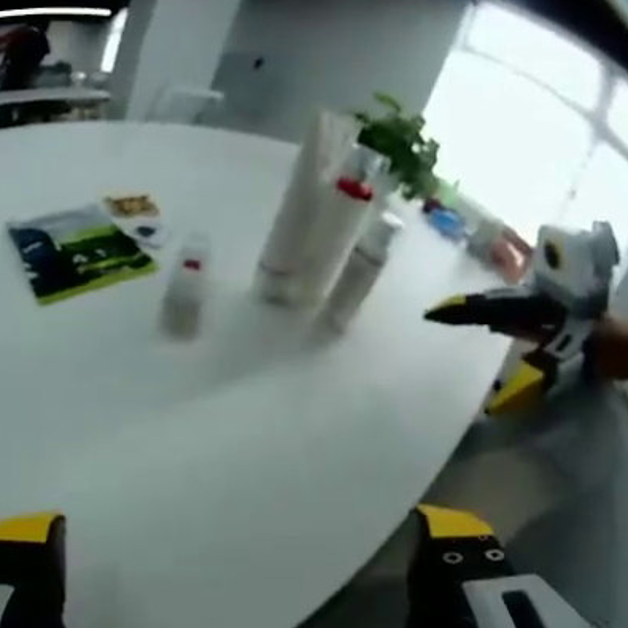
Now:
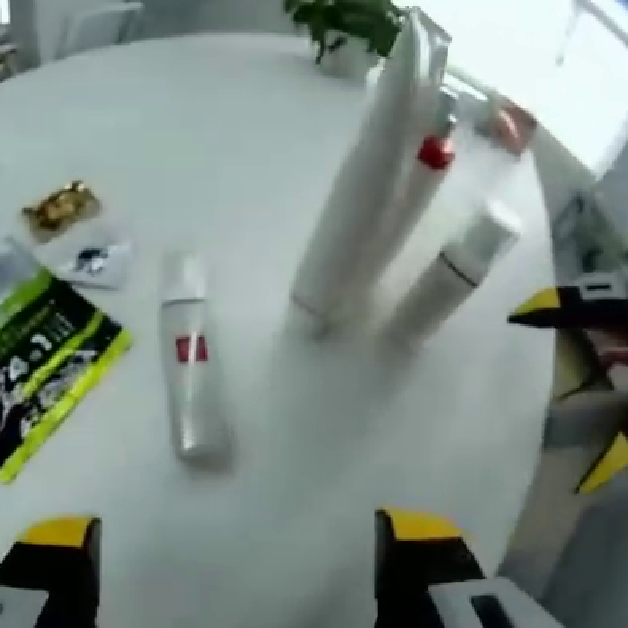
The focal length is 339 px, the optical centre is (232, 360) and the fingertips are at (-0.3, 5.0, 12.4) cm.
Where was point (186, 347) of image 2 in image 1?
[189, 264]
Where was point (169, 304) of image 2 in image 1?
[186, 249]
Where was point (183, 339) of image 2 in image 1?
[186, 264]
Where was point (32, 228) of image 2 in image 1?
[110, 207]
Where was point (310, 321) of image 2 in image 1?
[268, 279]
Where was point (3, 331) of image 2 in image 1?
[77, 242]
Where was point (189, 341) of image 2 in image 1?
[192, 263]
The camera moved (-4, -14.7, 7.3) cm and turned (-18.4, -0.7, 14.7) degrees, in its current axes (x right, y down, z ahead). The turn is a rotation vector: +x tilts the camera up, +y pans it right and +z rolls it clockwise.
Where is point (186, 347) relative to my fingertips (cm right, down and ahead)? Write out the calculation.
Match in image 1: (189, 264)
Lens distortion: small
Without the rotation = (189, 264) rotated by (18.4, 0.7, -14.7) degrees = (145, 148)
Parallax in y = 148 - 347 = -199 px
Pixels from centre = 148 - 360 = -212 px
Depth = (focal length * move down - pixels from centre * move ahead) / parallax = (339 * (-14.7) - (-212) * 7.3) / (-199) = (-4983.3 - (-1547.6)) / (-199) = -3435.7 / (-199) = 17.3 cm
Right of the camera = (x - centre x) * depth / focal length = (186 - 232) * 17.3 / 339 = -2.3 cm
Down from the camera = (y - centre y) * depth / focal length = (347 - 360) * 17.3 / 339 = -0.7 cm
Offset = (right, down, depth) - fingertips = (-2.3, -0.7, 17.3) - (-0.3, 5.0, 12.4) = (-2.0, -5.7, 4.9) cm
Between the fingers? no
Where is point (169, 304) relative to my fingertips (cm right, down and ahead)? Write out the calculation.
Match in image 1: (186, 249)
Lens distortion: small
Without the rotation = (186, 249) rotated by (18.4, 0.7, -14.7) degrees = (136, 130)
Parallax in y = 130 - 304 = -174 px
Pixels from centre = 130 - 360 = -230 px
Depth = (focal length * move down - pixels from centre * move ahead) / parallax = (339 * (-14.7) - (-230) * 7.3) / (-174) = (-4983.3 - (-1679)) / (-174) = -3304.3 / (-174) = 19.0 cm
Right of the camera = (x - centre x) * depth / focal length = (169 - 232) * 19.0 / 339 = -3.5 cm
Down from the camera = (y - centre y) * depth / focal length = (304 - 360) * 19.0 / 339 = -3.1 cm
Offset = (right, down, depth) - fingertips = (-3.5, -3.1, 19.0) - (-0.3, 5.0, 12.4) = (-3.2, -8.1, 6.6) cm
Between the fingers? no
